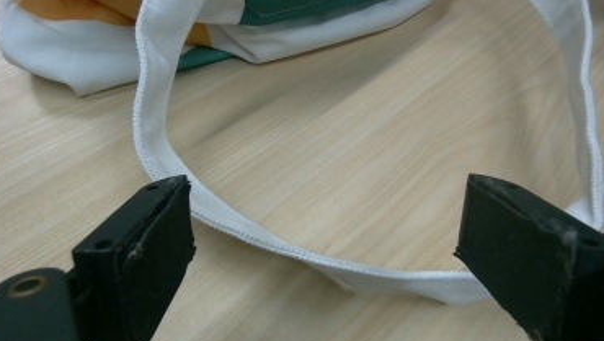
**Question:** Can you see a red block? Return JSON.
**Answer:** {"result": false}

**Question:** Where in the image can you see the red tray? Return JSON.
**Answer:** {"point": null}

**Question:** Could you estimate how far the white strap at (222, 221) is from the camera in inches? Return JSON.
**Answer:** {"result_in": 5.8}

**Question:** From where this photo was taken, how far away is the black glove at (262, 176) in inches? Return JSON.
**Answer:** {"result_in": null}

